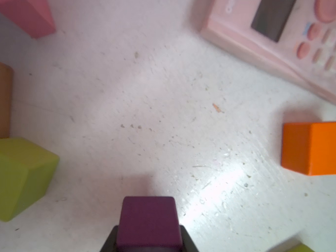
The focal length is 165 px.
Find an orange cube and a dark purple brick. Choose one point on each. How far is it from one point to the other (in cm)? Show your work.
Orange cube: pixel (318, 148), depth ≈ 9.4 cm
Dark purple brick: pixel (147, 217), depth ≈ 8.2 cm
Difference across the image ≈ 10.3 cm
Depth difference = 9.4 - 8.2 = 1.2 cm
Total distance = √(difference across the image² + depth difference²) = √(10.3² + 1.2²) = 10.4 cm
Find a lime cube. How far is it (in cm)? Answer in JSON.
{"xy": [5, 176], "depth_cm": 7.9}
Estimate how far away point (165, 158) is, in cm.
11.0
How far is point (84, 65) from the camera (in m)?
0.102
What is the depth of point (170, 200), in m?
0.089
